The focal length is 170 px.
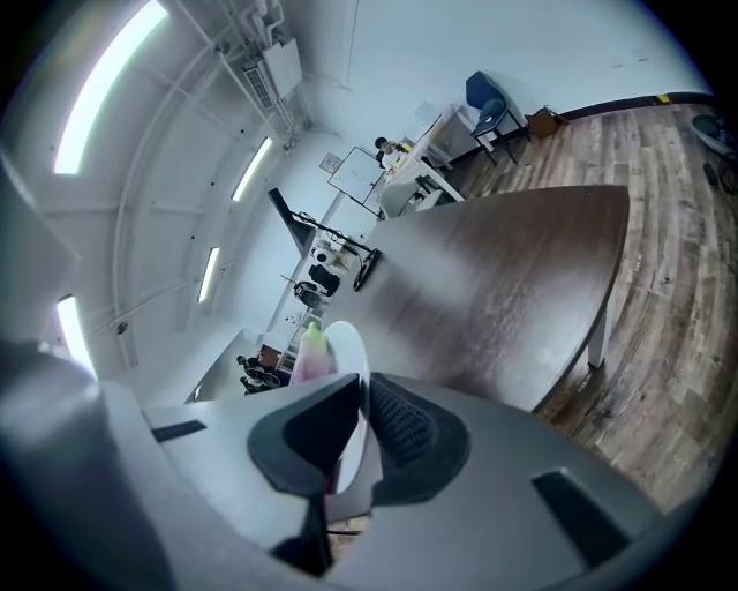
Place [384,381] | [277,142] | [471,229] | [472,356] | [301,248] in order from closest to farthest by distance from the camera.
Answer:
[384,381] < [472,356] < [471,229] < [301,248] < [277,142]

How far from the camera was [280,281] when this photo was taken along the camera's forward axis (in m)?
4.139

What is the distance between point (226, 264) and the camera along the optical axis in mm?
3681

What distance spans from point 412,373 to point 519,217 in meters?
0.277

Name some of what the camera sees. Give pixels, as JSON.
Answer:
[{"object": "plate", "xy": [348, 359]}, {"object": "eggplant", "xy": [309, 357]}]

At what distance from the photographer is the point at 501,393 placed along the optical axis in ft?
0.420

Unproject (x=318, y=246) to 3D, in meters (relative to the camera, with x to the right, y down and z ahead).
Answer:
(-0.986, -0.913, 3.357)

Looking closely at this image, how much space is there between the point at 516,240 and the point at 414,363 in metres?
0.227

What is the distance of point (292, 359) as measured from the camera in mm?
4833

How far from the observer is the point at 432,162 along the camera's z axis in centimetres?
229.2

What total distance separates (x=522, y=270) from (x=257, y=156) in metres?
3.578

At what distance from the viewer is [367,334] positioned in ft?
1.526

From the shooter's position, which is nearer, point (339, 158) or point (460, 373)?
point (460, 373)

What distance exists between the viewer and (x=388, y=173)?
6.594 feet

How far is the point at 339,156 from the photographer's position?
3388 mm

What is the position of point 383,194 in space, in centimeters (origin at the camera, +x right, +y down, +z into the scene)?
(15.3, -98.1, 161.8)

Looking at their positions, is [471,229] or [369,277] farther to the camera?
[369,277]

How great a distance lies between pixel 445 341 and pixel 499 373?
0.296 ft
